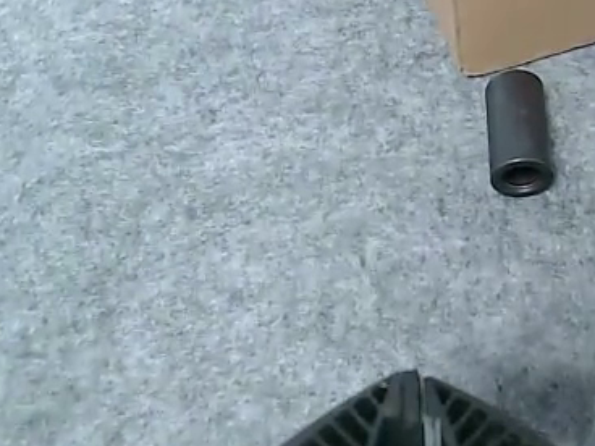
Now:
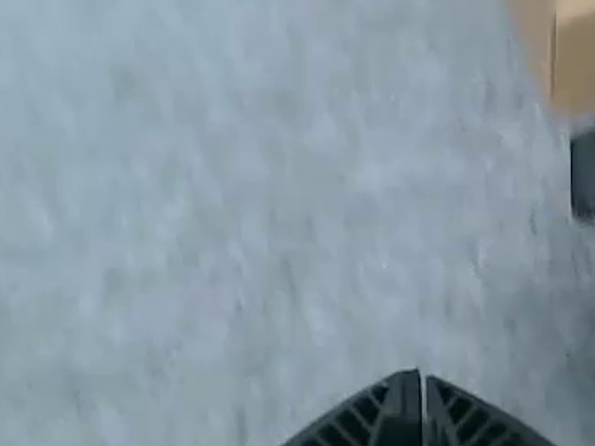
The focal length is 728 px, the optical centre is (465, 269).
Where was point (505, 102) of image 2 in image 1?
[403, 63]
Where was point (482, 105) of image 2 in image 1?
[374, 68]
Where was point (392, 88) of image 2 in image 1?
[259, 54]
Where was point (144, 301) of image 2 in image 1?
out of view
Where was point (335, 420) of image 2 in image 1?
on the gripper
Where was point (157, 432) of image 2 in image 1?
out of view
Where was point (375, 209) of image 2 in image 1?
[228, 195]
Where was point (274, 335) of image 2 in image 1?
[68, 369]
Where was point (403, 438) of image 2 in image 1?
on the gripper
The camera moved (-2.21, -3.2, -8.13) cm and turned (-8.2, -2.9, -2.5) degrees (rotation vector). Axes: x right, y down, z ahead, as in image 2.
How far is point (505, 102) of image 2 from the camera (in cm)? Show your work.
Same point in image 1: (403, 63)
Lens distortion: small
Without the rotation = (403, 63) rotated by (8.2, 2.9, 2.5) degrees = (450, -56)
Parallax in y = -56 - 102 = -158 px
Pixels from centre = -56 - 269 = -325 px
Depth = (focal length × move down - pixels from centre × move ahead) / parallax = (728 × (-3.2) - (-325) × (-8.13)) / (-158) = (-2329.6 - 2642.25) / (-158) = -4971.85 / (-158) = 31.5 cm
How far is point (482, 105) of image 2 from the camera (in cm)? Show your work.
Same point in image 1: (374, 68)
Lens distortion: small
Without the rotation = (374, 68) rotated by (8.2, 2.9, 2.5) degrees = (419, -51)
Parallax in y = -51 - 105 = -156 px
Pixels from centre = -51 - 269 = -320 px
Depth = (focal length × move down - pixels from centre × move ahead) / parallax = (728 × (-3.2) - (-320) × (-8.13)) / (-156) = (-2329.6 - 2601.6) / (-156) = -4931.2 / (-156) = 31.6 cm
